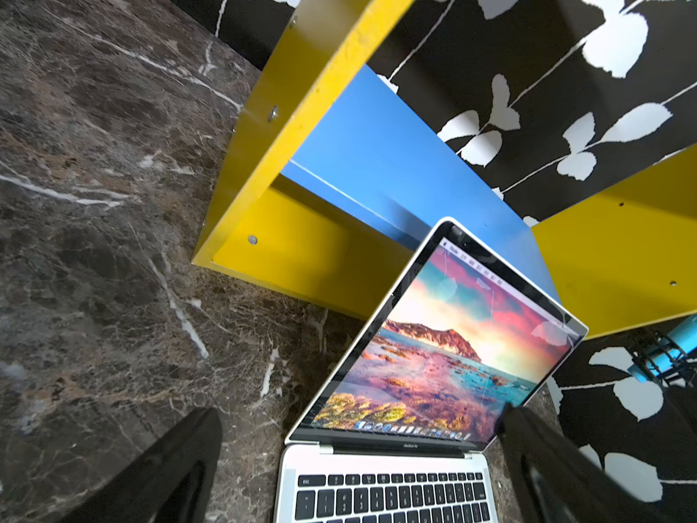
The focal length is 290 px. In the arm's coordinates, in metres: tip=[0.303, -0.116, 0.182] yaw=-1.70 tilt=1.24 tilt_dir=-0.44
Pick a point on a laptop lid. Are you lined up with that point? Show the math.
Laptop lid: at (467, 336)
Where the gripper would land if lowered vertically: (190, 459)
Error right in the image ≈ 0.158 m
Error up in the image ≈ 0.082 m
Image right, in the arm's axes = (cos(yaw), sin(yaw)) = (cos(-1.70), sin(-1.70)) = (-0.129, -0.992)
Image up, in the arm's axes = (-sin(yaw), cos(yaw)) = (0.992, -0.129)
Move = error right * image right + error up * image up = 0.158 * (-0.129, -0.992) + 0.082 * (0.992, -0.129) = (0.061, -0.167) m
New position = tip + move = (0.303, -0.116) + (0.061, -0.167) = (0.364, -0.283) m
Length of the move = sqrt(0.061^2 + (-0.167)^2) = 0.178 m
Lined up (within 0.02 m)? 0.178 >= 0.02, so no
